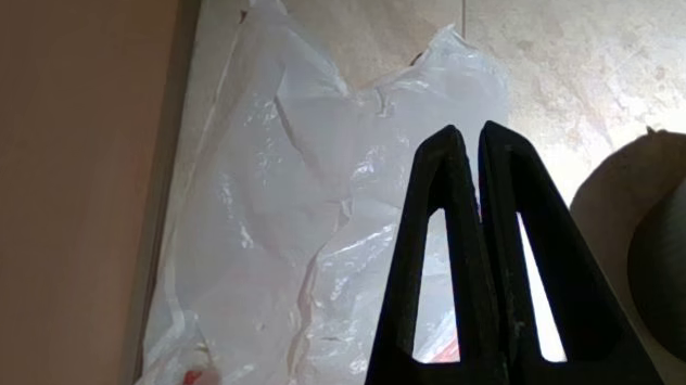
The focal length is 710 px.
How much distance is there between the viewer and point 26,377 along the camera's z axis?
410mm

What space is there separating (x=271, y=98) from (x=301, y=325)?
7.16 inches

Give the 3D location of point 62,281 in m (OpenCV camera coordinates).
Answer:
(-0.168, 0.054, 0.445)

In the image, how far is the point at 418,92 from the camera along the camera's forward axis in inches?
24.36

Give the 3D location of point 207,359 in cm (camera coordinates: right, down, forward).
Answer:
(-10.6, 13.2, 57.2)

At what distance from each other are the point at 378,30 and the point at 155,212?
1.072 feet

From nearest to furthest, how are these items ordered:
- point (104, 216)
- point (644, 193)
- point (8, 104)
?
point (8, 104), point (104, 216), point (644, 193)

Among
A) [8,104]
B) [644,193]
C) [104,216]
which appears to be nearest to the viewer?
[8,104]

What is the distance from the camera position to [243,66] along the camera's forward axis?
0.61 metres

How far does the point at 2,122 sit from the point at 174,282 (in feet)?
0.82

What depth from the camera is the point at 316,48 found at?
25.49 inches

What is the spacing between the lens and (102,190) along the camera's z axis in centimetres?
50.6

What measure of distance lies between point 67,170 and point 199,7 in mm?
378

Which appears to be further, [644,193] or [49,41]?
[644,193]

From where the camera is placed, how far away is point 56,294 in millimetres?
439

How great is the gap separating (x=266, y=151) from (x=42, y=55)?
0.20 m

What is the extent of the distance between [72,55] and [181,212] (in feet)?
0.61

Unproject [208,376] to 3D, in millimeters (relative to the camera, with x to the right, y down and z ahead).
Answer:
(-105, 145, 571)

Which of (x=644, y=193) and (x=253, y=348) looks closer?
(x=253, y=348)

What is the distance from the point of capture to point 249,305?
560mm

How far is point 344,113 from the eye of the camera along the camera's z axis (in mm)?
598

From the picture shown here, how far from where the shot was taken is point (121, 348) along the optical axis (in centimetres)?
57.1

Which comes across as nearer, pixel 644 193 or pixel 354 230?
pixel 354 230
